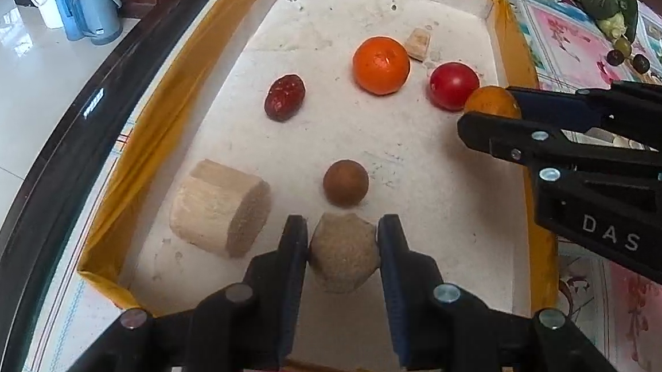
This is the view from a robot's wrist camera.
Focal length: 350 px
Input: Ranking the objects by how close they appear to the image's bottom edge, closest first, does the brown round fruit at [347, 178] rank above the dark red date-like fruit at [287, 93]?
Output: yes
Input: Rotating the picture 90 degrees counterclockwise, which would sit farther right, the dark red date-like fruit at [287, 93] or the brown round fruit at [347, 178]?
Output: the brown round fruit
